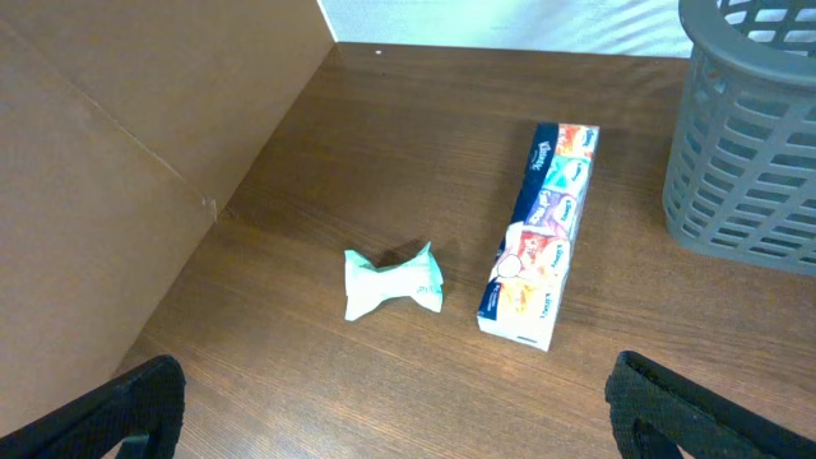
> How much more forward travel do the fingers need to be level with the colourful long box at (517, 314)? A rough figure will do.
257 mm ahead.
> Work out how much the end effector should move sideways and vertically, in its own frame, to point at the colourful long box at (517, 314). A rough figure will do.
It's 105 mm right and 179 mm down in the gripper's frame.
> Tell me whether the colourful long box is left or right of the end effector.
Hmm, right.
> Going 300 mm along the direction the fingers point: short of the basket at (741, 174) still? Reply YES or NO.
NO
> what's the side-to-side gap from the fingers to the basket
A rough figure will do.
243 mm right or so.
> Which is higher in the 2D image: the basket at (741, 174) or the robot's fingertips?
In the 2D image, the basket at (741, 174) appears higher than the robot's fingertips.
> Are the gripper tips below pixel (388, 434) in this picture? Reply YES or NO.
NO.
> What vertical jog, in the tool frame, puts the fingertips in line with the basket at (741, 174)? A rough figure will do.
The TCP, moving up or down in the gripper frame to center on the basket at (741, 174), needs to go 22 mm down.
